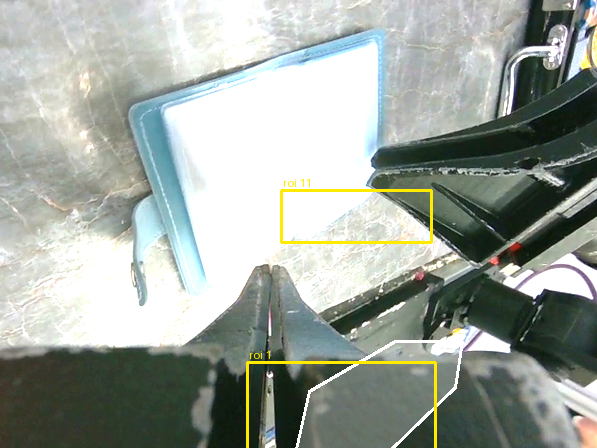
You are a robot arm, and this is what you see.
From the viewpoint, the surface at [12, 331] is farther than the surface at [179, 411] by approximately 12.8 cm.
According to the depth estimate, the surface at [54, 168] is 14.9 cm from the camera.
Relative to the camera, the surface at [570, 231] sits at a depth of 20.8 cm.
